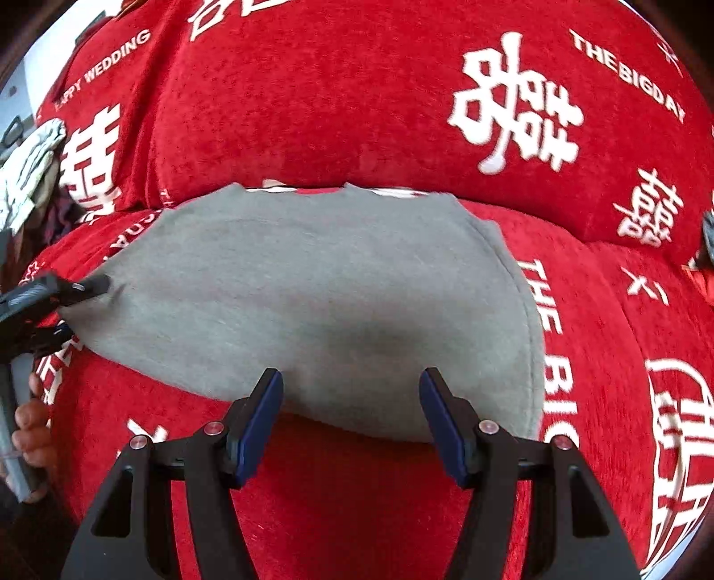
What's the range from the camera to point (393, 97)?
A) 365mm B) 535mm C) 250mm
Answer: C
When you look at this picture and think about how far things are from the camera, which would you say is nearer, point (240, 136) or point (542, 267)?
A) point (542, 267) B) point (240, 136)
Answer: A
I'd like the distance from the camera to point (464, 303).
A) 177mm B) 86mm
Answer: A
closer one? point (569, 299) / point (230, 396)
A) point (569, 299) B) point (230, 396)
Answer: B
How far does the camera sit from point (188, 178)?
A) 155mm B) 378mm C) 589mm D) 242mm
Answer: B
